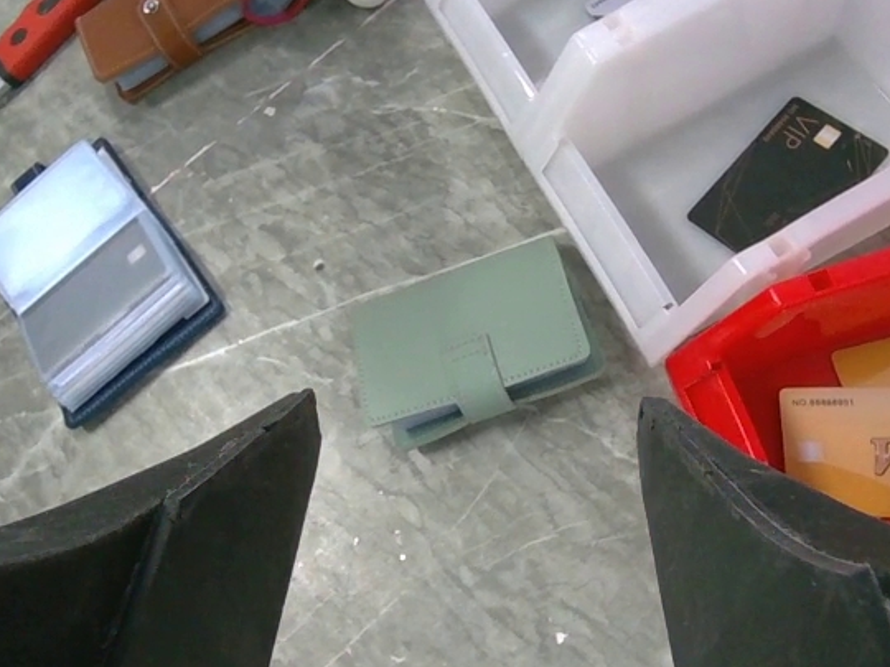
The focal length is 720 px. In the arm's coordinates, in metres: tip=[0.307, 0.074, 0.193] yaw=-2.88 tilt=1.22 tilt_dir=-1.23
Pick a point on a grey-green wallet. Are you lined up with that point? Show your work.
Grey-green wallet: at (475, 340)
Spot straight below the gripper: (577, 503)
Error right in the picture ~ -0.039 m
Error up in the picture ~ 0.070 m
Picture right, in the arm's axes = (cos(yaw), sin(yaw)) = (cos(-2.88), sin(-2.88)) = (-0.966, -0.259)
Picture up, in the arm's axes = (-sin(yaw), cos(yaw)) = (0.259, -0.966)
Move = error right * picture right + error up * picture up = -0.039 * (-0.966, -0.259) + 0.070 * (0.259, -0.966) = (0.056, -0.058) m
Goal = tip + move = (0.307, 0.074) + (0.056, -0.058) = (0.363, 0.016) m
Length of the move = sqrt(0.056**2 + (-0.058)**2) = 0.081 m
Lined up (within 0.02 m)? 0.081 >= 0.02, so no
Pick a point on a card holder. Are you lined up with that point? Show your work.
Card holder: at (170, 18)
Spot straight below the gripper: (577, 503)
Error right in the picture ~ -0.235 m
Error up in the picture ~ 0.287 m
Picture right, in the arm's axes = (cos(yaw), sin(yaw)) = (cos(-2.88), sin(-2.88)) = (-0.966, -0.259)
Picture up, in the arm's axes = (-sin(yaw), cos(yaw)) = (0.259, -0.966)
Move = error right * picture right + error up * picture up = -0.235 * (-0.966, -0.259) + 0.287 * (0.259, -0.966) = (0.301, -0.216) m
Goal = tip + move = (0.307, 0.074) + (0.301, -0.216) = (0.608, -0.142) m
Length of the move = sqrt(0.301**2 + (-0.216)**2) = 0.370 m
Lined up (within 0.02 m)? 0.370 >= 0.02, so no
